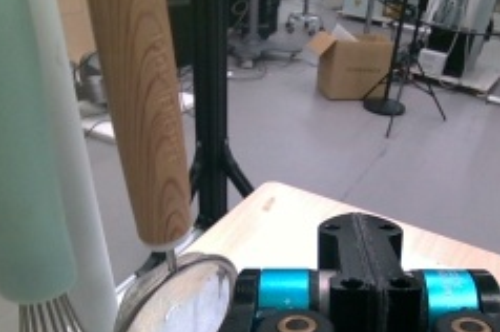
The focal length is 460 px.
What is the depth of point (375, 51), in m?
2.89
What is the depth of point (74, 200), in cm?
17.0
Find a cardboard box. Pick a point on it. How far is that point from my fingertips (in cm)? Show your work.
Where the fingertips would meet: pixel (350, 260), depth ~ 11.4 cm
Cardboard box: pixel (356, 61), depth ~ 290.0 cm
Ahead = object depth - fingertip depth = 290.0 - 11.4 = 278.6 cm
Right of the fingertips ~ 27.5 cm
Down from the fingertips ~ -108.0 cm
Distance = sqrt(ahead**2 + right**2 + down**2) = sqrt(278.6**2 + 27.5**2 + (-108.0)**2) = 300.1 cm
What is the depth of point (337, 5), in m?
4.95
